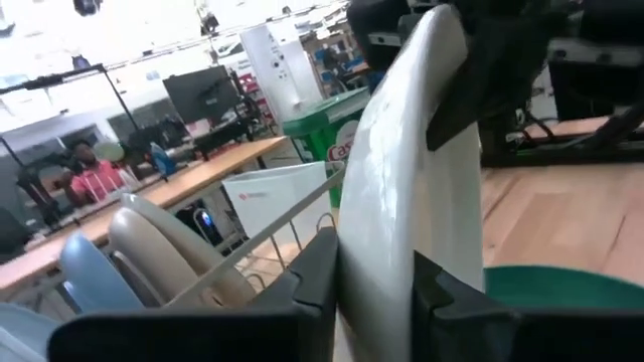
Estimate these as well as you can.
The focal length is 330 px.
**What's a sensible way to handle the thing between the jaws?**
Grip its rim firmly but gently

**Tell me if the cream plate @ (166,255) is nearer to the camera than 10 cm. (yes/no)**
no

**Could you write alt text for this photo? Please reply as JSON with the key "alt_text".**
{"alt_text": "A robot gripper holds a pale dish by its edge beside a rack of dishes in a busy workshop."}

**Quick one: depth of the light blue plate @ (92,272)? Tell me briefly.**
It's about 27.6 cm away.

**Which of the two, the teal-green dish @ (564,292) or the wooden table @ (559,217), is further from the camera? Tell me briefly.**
The wooden table, it's more distant.

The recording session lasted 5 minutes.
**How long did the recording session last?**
5 minutes

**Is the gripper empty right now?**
No

